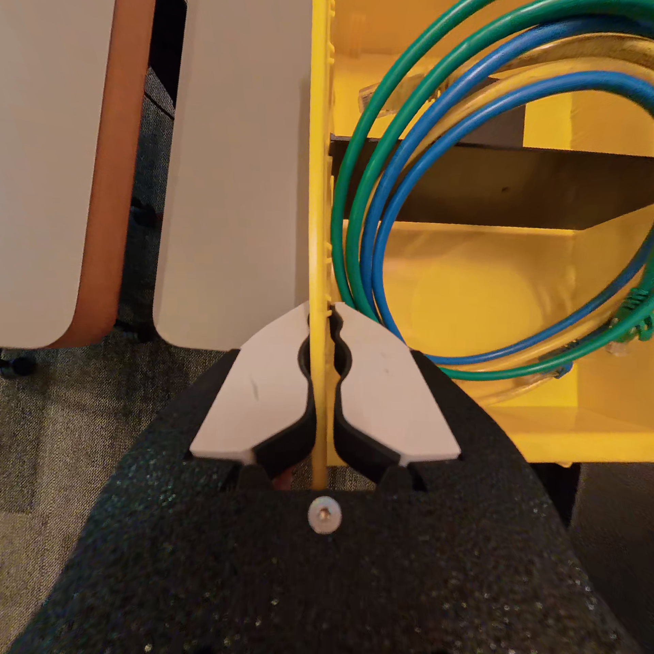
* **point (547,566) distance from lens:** 1.8 inches
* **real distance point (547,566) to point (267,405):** 2.5 inches
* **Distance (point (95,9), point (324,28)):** 6.3 inches
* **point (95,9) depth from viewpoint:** 6.4 inches
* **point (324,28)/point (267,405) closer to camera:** point (267,405)
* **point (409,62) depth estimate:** 4.2 inches
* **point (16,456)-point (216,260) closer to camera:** point (216,260)
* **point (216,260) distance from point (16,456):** 48.8 inches
